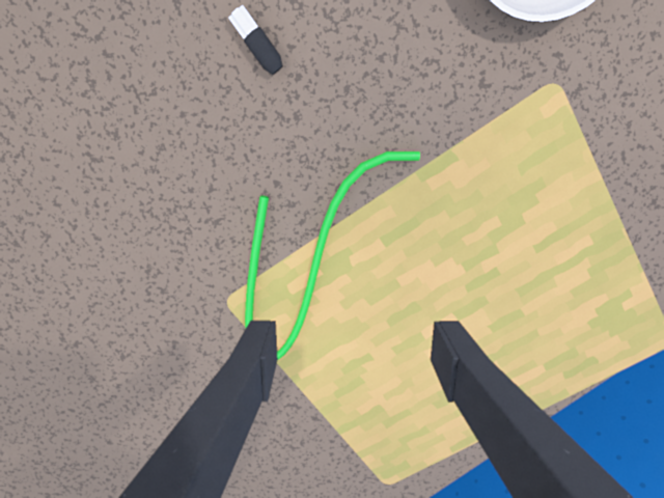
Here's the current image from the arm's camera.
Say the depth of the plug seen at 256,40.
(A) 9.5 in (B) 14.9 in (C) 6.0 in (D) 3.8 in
A

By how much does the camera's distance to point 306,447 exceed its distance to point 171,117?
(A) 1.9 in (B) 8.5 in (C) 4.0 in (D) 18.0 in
C

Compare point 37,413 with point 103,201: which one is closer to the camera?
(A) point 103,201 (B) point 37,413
A

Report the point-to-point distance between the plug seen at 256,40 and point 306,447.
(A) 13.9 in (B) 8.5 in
A

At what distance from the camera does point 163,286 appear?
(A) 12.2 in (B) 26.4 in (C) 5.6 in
A

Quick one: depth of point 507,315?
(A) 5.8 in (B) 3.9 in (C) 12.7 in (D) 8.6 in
C

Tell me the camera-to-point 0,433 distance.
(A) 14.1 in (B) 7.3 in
A

